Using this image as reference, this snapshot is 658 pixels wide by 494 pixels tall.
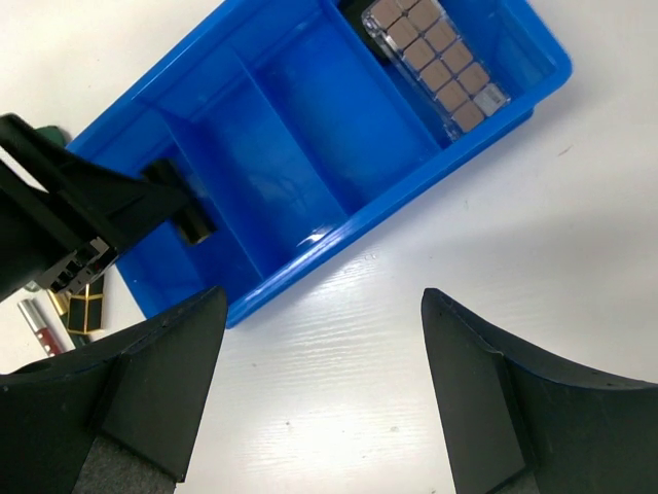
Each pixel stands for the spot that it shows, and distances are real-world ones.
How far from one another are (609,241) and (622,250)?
0.039 ft

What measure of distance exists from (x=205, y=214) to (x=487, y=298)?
0.255 meters

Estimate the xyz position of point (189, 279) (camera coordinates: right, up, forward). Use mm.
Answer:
(-138, -33, 375)

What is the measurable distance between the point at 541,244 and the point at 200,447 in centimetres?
36.9

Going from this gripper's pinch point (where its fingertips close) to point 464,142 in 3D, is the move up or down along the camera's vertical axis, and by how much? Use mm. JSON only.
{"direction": "up", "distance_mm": 85}

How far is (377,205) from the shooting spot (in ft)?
0.894

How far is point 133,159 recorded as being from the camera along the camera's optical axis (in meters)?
0.374

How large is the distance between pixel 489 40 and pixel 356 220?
169mm

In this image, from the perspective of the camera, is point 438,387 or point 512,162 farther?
point 512,162

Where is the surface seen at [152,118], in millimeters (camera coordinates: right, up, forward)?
(-160, 108, 345)

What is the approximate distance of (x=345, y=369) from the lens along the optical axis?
36.4cm

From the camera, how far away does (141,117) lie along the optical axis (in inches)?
13.23

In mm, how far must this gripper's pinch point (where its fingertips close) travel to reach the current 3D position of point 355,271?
213

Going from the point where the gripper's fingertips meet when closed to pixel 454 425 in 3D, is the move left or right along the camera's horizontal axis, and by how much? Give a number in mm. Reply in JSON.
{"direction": "right", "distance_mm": 37}

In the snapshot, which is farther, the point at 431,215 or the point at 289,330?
the point at 289,330

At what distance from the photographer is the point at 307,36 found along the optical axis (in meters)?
0.364

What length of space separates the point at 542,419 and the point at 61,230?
0.823 feet

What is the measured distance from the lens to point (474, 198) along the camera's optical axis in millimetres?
338

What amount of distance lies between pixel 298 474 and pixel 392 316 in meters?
0.175

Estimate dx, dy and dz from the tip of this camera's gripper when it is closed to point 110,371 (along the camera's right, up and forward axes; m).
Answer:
(-0.038, -0.005, -0.073)

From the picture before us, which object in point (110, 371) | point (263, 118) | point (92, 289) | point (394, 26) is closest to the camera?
point (110, 371)

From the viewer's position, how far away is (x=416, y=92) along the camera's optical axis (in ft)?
1.105

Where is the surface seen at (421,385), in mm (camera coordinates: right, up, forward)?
(72, -122, 348)

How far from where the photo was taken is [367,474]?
360mm

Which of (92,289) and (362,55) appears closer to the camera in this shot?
(362,55)

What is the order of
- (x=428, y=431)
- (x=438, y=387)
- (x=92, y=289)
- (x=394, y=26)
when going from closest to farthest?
(x=438, y=387), (x=394, y=26), (x=428, y=431), (x=92, y=289)

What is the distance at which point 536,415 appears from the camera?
0.064 m
